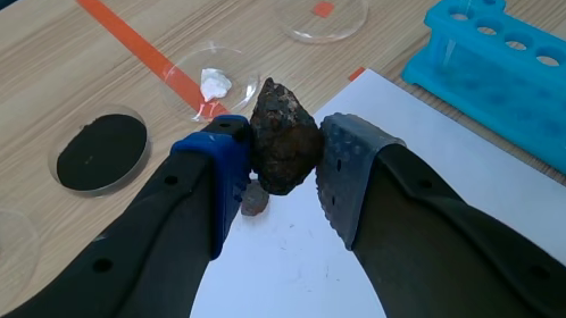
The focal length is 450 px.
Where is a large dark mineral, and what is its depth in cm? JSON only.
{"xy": [283, 140], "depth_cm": 13.0}
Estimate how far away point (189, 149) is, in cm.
11.7
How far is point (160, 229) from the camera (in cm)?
8.6
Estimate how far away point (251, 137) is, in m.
0.138
